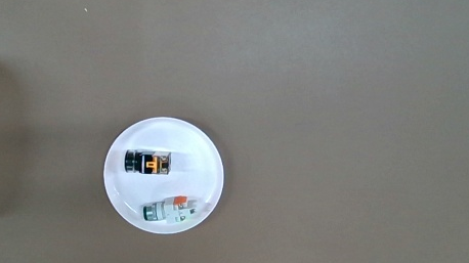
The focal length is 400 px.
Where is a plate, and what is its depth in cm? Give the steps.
Position in the image: (195, 176)
Endpoints: (103, 176), (223, 176)
Size in the image = 223 - 103 = 120 px
Real size ≈ 18.5 cm
Depth = focal length × real size / size in the image = 400 × 18.5 / 120 = 61.7 cm
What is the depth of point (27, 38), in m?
0.60
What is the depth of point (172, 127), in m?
0.61
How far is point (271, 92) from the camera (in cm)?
60.3
